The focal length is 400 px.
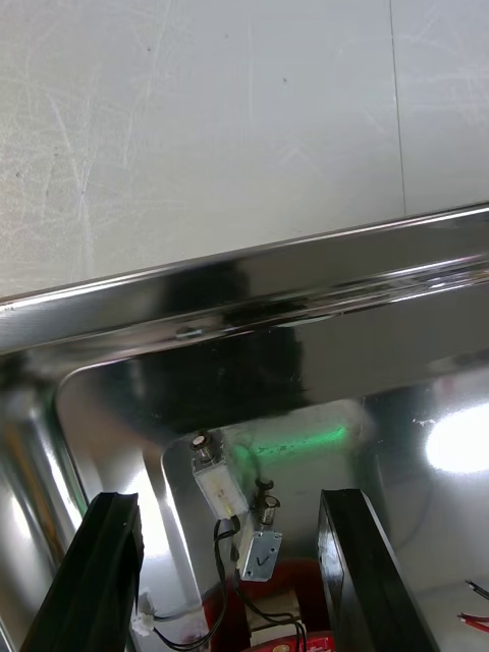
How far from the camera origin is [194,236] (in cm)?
11.7

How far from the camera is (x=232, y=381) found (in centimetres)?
12.8

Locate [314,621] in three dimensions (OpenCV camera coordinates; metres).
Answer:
(0.032, 0.122, 0.158)

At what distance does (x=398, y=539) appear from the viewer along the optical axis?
152 mm

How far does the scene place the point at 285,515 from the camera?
144mm

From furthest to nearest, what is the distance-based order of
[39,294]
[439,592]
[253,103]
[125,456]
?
1. [439,592]
2. [125,456]
3. [253,103]
4. [39,294]

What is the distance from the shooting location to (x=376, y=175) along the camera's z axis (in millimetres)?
118

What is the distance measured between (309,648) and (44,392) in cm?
12.7

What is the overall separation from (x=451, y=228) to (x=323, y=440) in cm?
8.0

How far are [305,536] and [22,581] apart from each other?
0.308 ft

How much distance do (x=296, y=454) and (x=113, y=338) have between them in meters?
0.074

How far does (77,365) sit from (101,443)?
28 millimetres

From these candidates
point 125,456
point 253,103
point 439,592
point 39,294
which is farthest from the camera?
point 439,592

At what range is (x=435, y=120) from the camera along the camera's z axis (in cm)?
11.6

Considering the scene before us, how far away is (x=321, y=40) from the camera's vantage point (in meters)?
0.107

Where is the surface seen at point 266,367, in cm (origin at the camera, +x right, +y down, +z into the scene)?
(1.0, 1.6, 12.8)

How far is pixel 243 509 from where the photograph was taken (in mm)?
129

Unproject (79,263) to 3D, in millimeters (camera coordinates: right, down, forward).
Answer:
(-45, -15, 116)

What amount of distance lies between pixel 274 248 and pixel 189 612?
145 mm

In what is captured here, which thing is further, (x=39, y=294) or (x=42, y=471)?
(x=42, y=471)

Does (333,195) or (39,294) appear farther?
(333,195)

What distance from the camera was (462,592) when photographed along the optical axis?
0.162 metres

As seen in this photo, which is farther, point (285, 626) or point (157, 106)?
point (285, 626)
